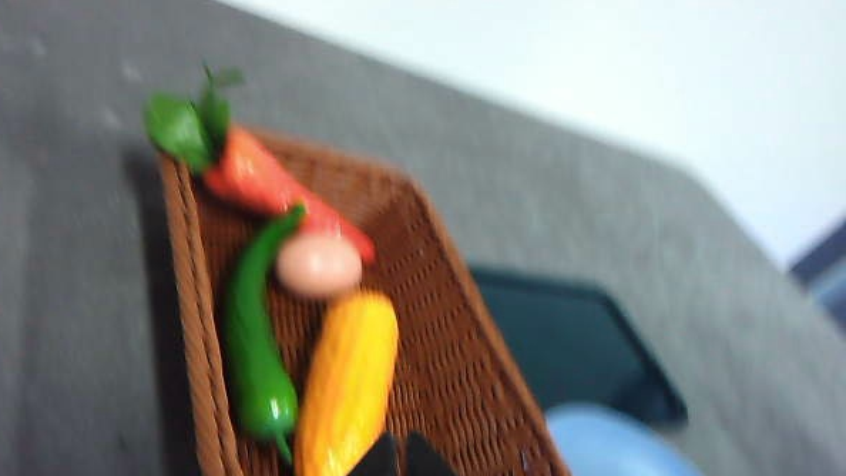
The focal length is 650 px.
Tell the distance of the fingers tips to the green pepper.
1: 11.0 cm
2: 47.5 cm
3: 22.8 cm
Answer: 3
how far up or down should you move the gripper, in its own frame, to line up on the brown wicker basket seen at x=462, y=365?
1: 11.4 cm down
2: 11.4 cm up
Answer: 1
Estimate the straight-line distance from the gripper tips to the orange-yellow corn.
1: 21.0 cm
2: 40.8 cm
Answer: 1
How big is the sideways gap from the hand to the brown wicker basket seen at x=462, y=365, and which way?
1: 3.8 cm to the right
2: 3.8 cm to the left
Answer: 1
